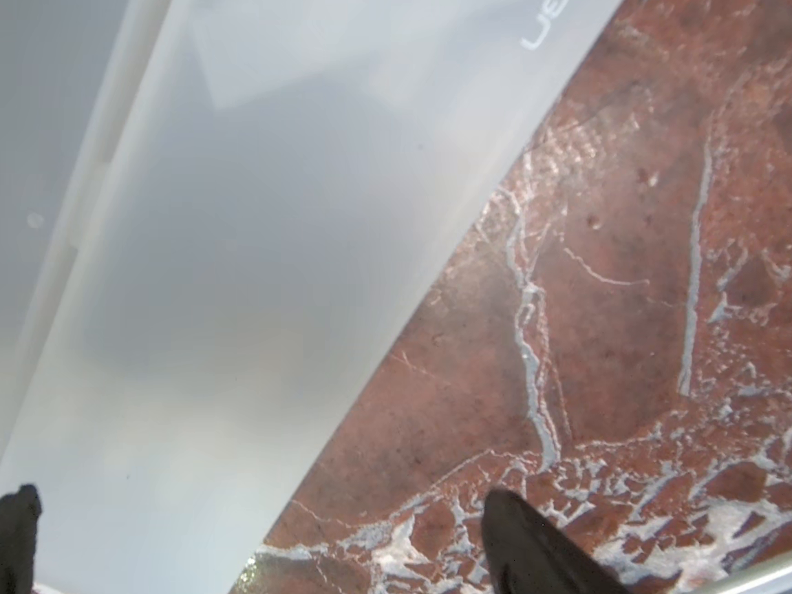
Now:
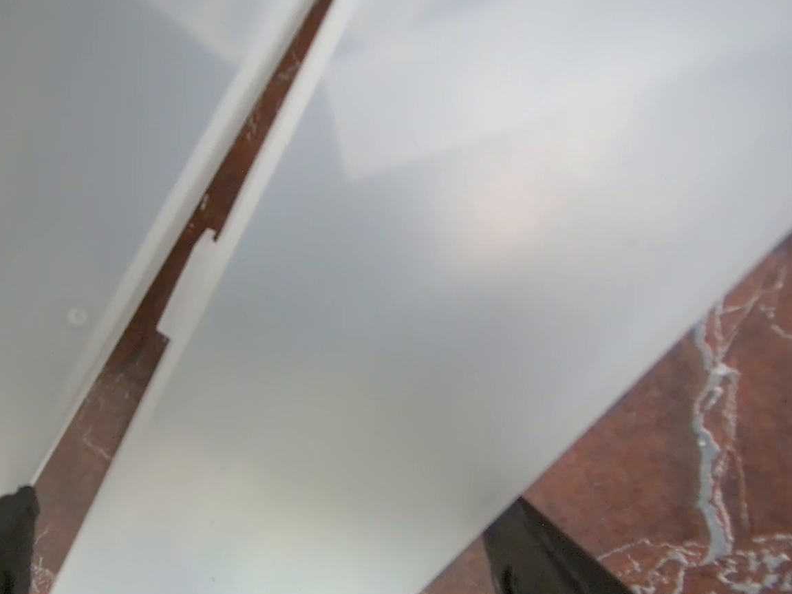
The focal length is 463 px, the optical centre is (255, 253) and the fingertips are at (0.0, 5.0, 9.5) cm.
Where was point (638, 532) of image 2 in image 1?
[484, 442]
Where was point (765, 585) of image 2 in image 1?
[591, 490]
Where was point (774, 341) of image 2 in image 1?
[567, 262]
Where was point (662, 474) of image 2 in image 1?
[497, 386]
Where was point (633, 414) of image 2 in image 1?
[467, 329]
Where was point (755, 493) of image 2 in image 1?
[571, 402]
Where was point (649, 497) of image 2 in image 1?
[489, 408]
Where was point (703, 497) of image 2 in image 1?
[532, 407]
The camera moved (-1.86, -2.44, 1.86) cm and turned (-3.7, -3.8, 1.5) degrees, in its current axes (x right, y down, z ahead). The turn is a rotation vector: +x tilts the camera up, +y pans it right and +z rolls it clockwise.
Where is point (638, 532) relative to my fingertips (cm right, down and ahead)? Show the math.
In image 1: (484, 442)
Lens distortion: small
Without the rotation = (484, 442) rotated by (3.7, 3.8, -1.5) degrees = (522, 408)
Disparity in y = 408 − 532 = -124 px
Pixels from centre = 408 − 253 = 155 px
Depth = (focal length × move down − pixels from centre × move ahead) ÷ disparity = (463 × (-2.44) − 155 × 1.86) ÷ (-124) = (-1129.72 − 288.3) ÷ (-124) = -1418.02 ÷ (-124) = 11.4 cm
Right of the camera ≈ 9.4 cm
Down from the camera ≈ 6.4 cm
Offset = (right, down, depth) − fingertips = (9.4, 6.4, 11.4) − (0.0, 5.0, 9.5) = (9.4, 1.4, 1.9) cm
Would closing now pinch that exact spot? no
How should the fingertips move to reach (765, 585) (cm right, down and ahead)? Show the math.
In image 1: (591, 490)
Lens distortion: small
Without the rotation = (591, 490) rotated by (3.7, 3.8, -1.5) degrees = (635, 455)
Disparity in x = 635 − 765 = -130 px
Pixels from centre = 635 − 255 = 380 px
Depth = (focal length × move right − pixels from centre × move ahead) ÷ disparity = (463 × (-1.86) − 380 × 1.86) ÷ (-130) = (-861.18 − 706.8) ÷ (-130) = -1567.98 ÷ (-130) = 12.1 cm
Right of the camera ≈ 13.4 cm
Down from the camera ≈ 8.2 cm
Offset = (right, down, depth) − fingertips = (13.4, 8.2, 12.1) − (0.0, 5.0, 9.5) = (13.4, 3.2, 2.6) cm
Would closing now pinch that exact spot? no
